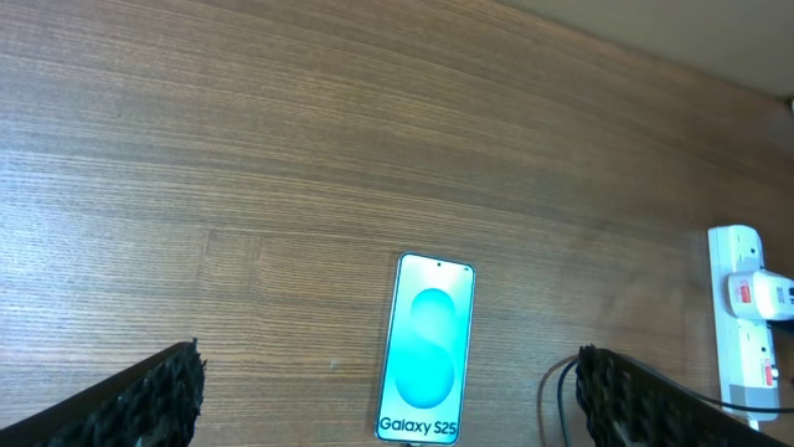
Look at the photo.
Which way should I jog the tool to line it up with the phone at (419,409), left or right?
right
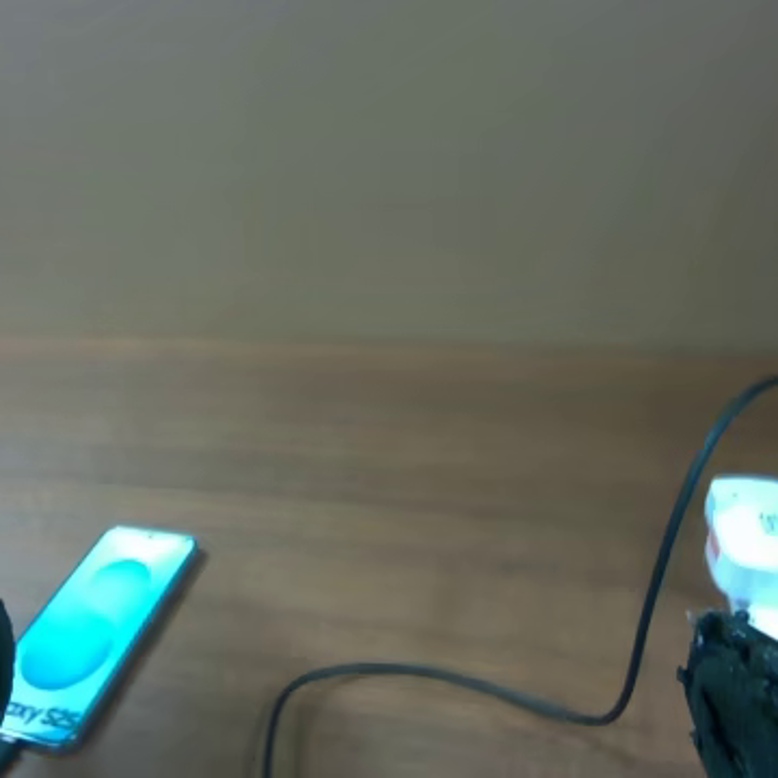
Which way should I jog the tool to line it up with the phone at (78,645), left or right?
left
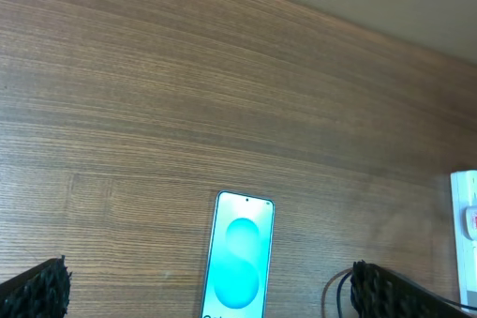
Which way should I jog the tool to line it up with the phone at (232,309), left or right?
right
